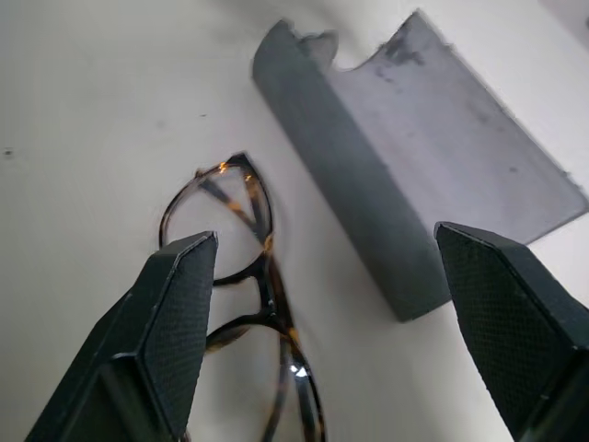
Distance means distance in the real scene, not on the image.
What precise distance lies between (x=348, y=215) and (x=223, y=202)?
0.06 m

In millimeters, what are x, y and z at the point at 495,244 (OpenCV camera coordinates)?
(43, 5, 76)

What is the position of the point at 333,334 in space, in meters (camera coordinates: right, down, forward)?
(0.017, 0.045, 0.143)

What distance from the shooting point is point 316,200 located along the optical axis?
177mm

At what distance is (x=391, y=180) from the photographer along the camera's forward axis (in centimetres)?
15.4

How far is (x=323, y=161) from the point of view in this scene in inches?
6.47

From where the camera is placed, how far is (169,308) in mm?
67

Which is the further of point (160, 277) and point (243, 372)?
point (243, 372)

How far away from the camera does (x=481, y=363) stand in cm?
7.9

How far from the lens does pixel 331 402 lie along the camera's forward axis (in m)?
0.13

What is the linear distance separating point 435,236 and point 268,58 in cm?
12.4

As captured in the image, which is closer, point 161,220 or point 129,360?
point 129,360

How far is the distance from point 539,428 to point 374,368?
0.08 m

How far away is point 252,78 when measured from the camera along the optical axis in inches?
7.62

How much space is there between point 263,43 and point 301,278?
0.12m

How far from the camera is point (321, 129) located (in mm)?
165

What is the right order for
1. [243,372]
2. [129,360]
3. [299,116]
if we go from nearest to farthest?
[129,360] → [243,372] → [299,116]

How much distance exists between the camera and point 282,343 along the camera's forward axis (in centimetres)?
13.5

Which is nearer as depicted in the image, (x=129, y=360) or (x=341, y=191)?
(x=129, y=360)

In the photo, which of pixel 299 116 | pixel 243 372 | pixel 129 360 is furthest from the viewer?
pixel 299 116

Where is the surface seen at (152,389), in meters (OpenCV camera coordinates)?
(-0.023, 0.028, 0.060)

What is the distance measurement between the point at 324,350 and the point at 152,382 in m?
0.09
